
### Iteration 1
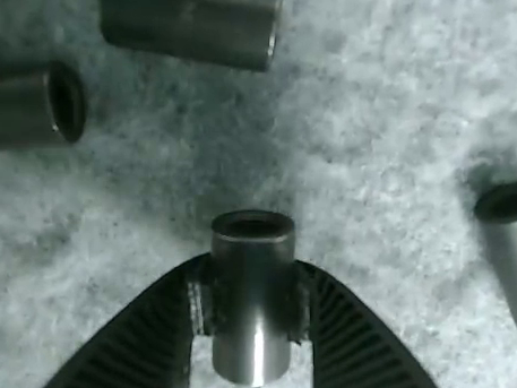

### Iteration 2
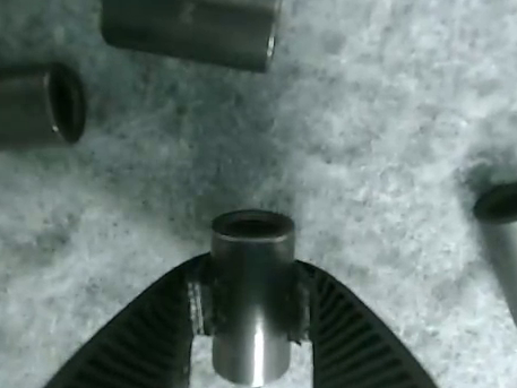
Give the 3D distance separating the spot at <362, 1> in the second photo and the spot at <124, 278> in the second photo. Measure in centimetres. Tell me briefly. Roughly 9 cm in a straight line.

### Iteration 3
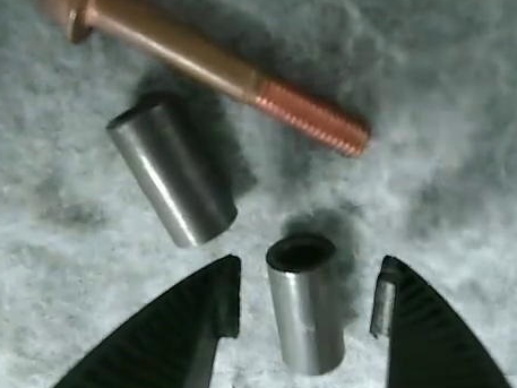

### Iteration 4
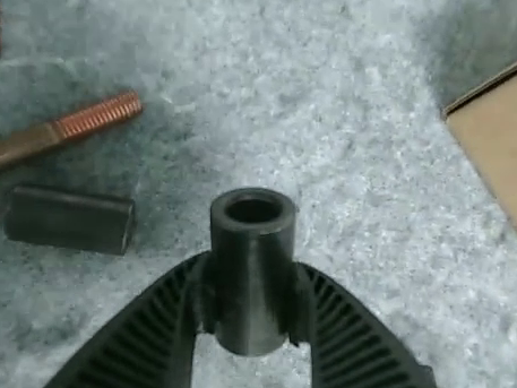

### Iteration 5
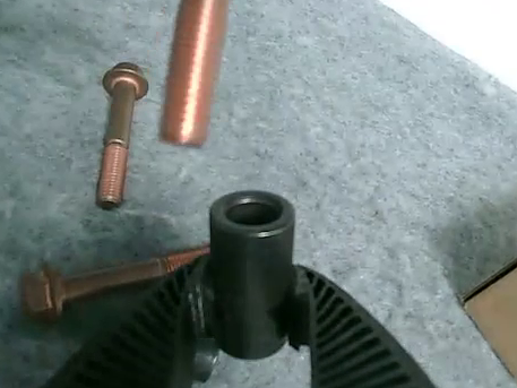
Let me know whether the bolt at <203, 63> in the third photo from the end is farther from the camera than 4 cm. yes
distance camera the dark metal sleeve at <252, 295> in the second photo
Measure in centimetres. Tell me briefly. 11 cm, roughly.
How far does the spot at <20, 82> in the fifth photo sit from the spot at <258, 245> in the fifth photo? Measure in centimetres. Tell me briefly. Roughly 17 cm in a straight line.
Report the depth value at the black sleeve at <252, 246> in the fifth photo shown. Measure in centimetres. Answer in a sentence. Its depth is about 11 cm.
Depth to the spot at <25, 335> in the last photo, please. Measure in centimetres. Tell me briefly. 17 cm, roughly.
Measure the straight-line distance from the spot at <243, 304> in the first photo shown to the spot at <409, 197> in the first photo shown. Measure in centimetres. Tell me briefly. About 5 cm apart.
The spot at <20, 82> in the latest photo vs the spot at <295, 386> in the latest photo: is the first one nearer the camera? no
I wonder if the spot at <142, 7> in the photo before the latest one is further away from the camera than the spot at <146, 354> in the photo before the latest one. yes
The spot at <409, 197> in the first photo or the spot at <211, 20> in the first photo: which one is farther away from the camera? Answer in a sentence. My answer is the spot at <409, 197> in the first photo.
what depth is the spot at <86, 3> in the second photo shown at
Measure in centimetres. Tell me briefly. 11 cm from the camera.
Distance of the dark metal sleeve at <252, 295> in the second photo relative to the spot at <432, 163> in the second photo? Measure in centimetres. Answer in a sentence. They're about 5 cm apart.
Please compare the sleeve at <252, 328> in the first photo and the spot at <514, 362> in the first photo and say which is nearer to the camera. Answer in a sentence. The nearer one is the sleeve at <252, 328> in the first photo.
